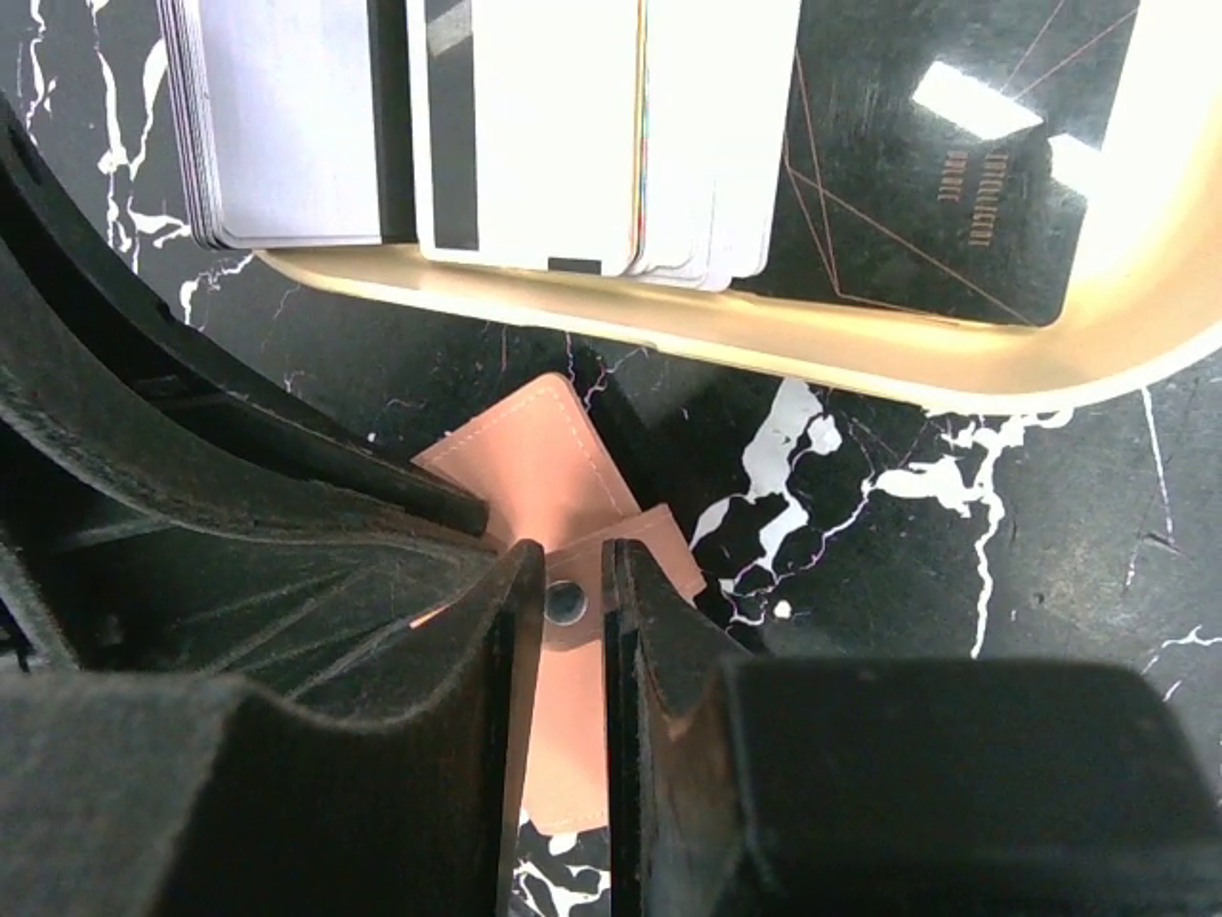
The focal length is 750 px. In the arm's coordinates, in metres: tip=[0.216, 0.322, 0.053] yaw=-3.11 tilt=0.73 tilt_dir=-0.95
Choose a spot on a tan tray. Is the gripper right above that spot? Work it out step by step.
Tan tray: pixel (1138, 319)
Spot straight below the gripper: (615, 517)
Offset right in the picture ≈ 0.089 m
Offset up in the picture ≈ 0.049 m
Picture right, in the arm's axes = (cos(yaw), sin(yaw)) = (cos(-3.11), sin(-3.11)) = (-1.000, -0.032)
Picture up, in the arm's axes = (-sin(yaw), cos(yaw)) = (0.032, -1.000)
Move = offset right · picture right + offset up · picture up = 0.089 · (-1.000, -0.032) + 0.049 · (0.032, -1.000) = (-0.087, -0.052) m
New position = tip + move = (0.216, 0.322) + (-0.087, -0.052) = (0.129, 0.270) m
Length of the move = √((-0.087)² + (-0.052)²) = 0.101 m
Lined up (within 0.02 m)? 0.101 ≥ 0.02, so no
